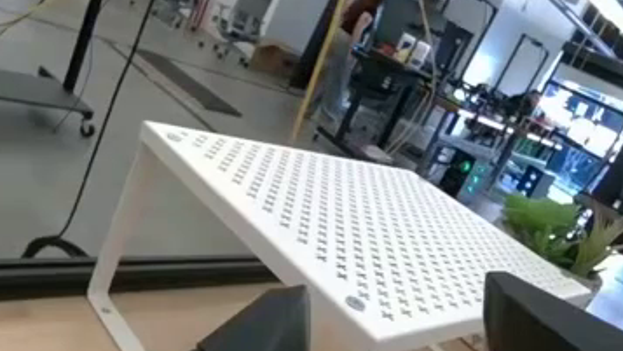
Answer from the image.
Depth of point <280, 316> from the viewer?
(1) 0.15 metres
(2) 0.09 metres
-> (2) 0.09 metres
Check if point <461, 151> is closer to camera than point <475, 6>.
(1) No
(2) Yes
-> (2) Yes
What depth does the camera see point <601, 88> at?
(1) 5.36 metres
(2) 7.58 metres
(3) 3.79 metres
-> (3) 3.79 metres
